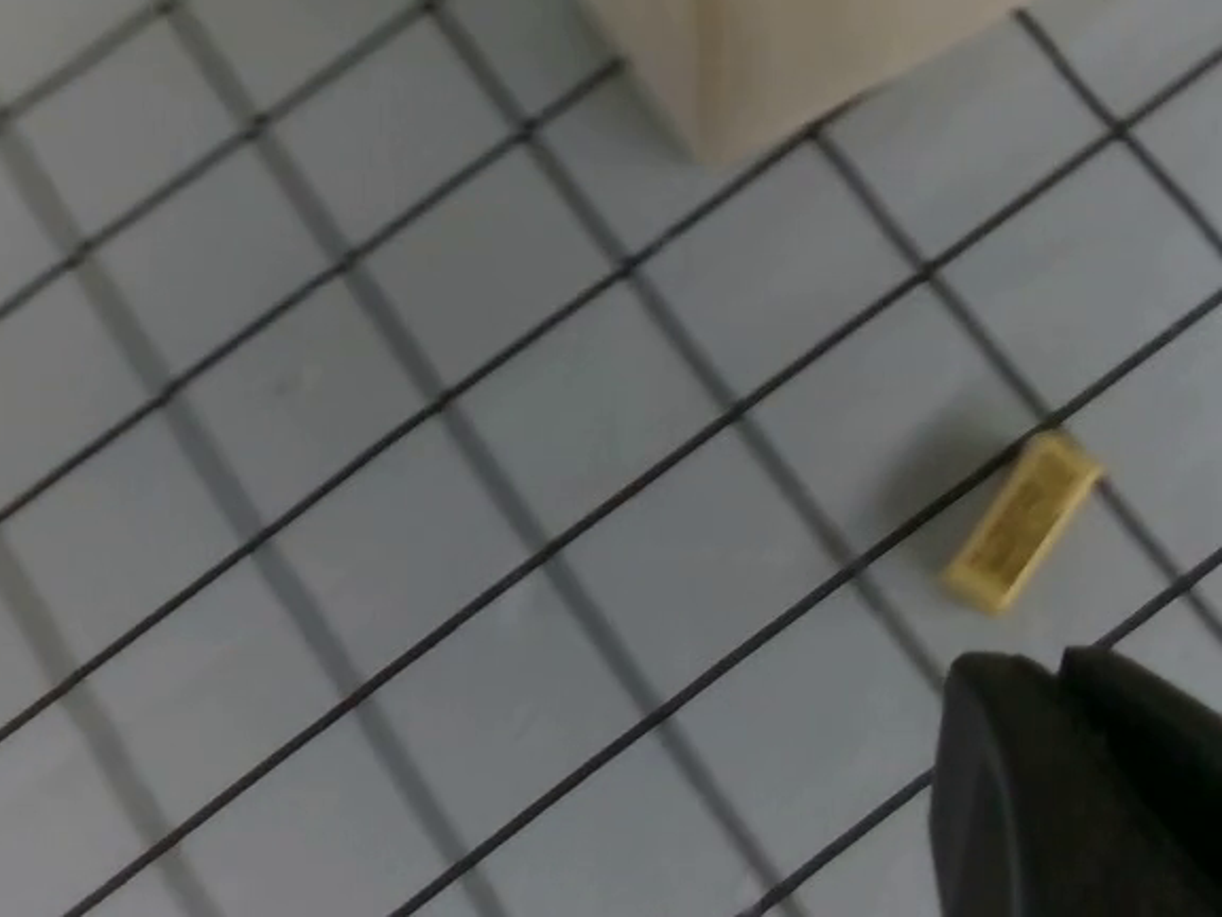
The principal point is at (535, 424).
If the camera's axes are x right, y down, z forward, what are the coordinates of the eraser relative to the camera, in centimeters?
(9.7, 1.9, 25.8)

